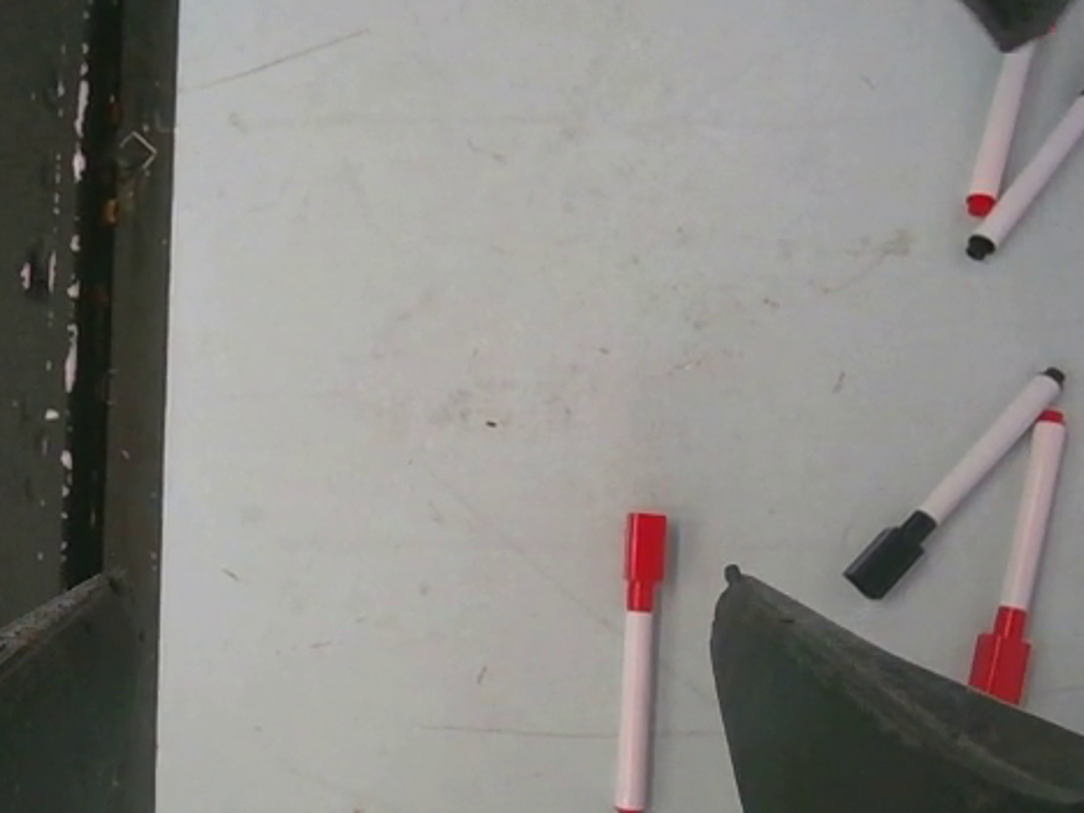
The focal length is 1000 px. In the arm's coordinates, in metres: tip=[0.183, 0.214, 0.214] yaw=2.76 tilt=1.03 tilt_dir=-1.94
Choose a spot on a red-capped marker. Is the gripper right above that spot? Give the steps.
Red-capped marker: at (646, 537)
Going straight down, the gripper lands at: (438, 606)
Error right in the image ≈ 0.071 m
Error up in the image ≈ 0.023 m
Image right, in the arm's axes = (cos(yaw), sin(yaw)) = (cos(2.76), sin(2.76)) = (-0.928, 0.372)
Image up, in the arm's axes = (-sin(yaw), cos(yaw)) = (-0.372, -0.928)
Move = error right × image right + error up × image up = 0.071 × (-0.928, 0.372) + 0.023 × (-0.372, -0.928) = (-0.074, 0.005) m
Target = tip + move = (0.183, 0.214) + (-0.074, 0.005) = (0.109, 0.219) m
Distance to move = √((-0.074)² + 0.005²) = 0.074 m
Lined up (within 0.02 m)? 0.074 ≥ 0.02, so no
